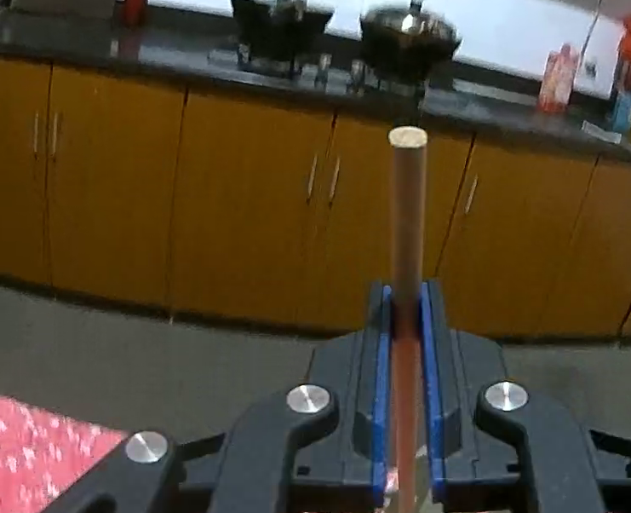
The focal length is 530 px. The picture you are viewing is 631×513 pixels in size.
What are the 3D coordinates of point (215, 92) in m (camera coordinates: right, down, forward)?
(-0.252, -0.386, 1.211)

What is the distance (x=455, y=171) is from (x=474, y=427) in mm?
1339

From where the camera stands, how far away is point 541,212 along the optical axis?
1424 millimetres

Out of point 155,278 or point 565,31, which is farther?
point 565,31

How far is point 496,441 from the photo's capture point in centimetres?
7.7

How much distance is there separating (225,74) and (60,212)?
60.6 cm

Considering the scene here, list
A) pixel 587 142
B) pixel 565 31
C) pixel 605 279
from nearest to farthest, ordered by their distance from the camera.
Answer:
pixel 587 142, pixel 605 279, pixel 565 31

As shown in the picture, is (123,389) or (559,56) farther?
(559,56)

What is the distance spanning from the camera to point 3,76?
3.753 feet

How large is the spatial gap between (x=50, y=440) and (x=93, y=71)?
1.035 meters

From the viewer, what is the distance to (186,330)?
152.5cm

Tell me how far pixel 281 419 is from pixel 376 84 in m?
1.384

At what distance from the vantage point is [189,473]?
79 mm

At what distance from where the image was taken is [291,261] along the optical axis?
1.447m

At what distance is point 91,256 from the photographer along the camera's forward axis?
1.409 m

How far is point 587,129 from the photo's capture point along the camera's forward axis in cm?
149.4

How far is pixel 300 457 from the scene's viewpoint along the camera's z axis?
0.255ft

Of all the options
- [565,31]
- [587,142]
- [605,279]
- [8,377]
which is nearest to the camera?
[8,377]

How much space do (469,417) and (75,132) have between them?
136.3 cm

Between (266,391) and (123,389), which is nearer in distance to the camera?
(123,389)

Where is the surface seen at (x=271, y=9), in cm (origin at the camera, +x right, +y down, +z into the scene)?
(-13.4, -64.0, 127.3)

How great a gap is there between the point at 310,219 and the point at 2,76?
0.927m

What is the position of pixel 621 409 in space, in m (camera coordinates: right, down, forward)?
(0.942, 0.532, 1.427)
